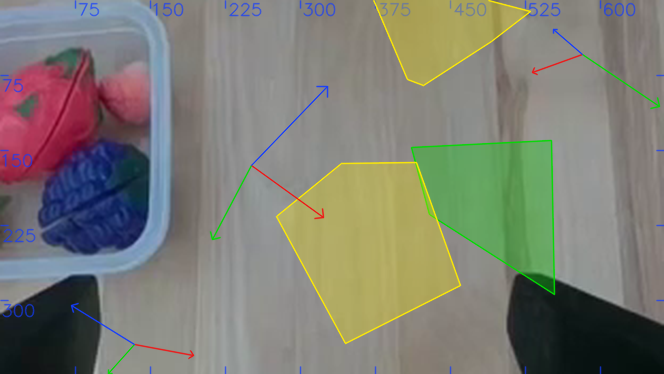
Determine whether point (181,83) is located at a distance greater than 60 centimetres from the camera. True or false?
false
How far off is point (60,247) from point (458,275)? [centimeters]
18.2
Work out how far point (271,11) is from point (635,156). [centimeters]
18.1
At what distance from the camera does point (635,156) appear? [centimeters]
32.1
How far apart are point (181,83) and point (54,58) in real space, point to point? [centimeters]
6.5
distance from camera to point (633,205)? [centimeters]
31.6
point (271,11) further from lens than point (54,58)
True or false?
true
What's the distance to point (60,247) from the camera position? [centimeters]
30.9
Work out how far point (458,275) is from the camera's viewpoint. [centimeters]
31.5
